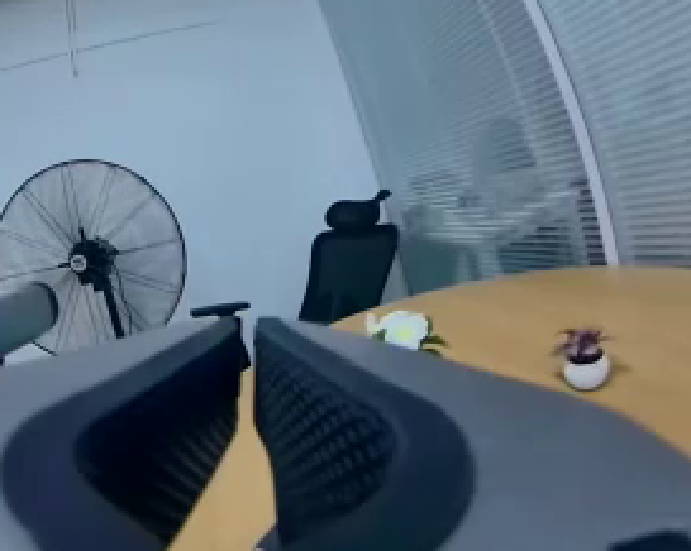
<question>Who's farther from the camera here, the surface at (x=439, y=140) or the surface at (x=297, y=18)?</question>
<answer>the surface at (x=297, y=18)</answer>
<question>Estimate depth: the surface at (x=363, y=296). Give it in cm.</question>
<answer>147 centimeters</answer>
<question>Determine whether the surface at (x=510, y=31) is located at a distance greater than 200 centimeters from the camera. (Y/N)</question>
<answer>N</answer>
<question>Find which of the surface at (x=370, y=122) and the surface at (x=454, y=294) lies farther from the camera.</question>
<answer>the surface at (x=370, y=122)</answer>
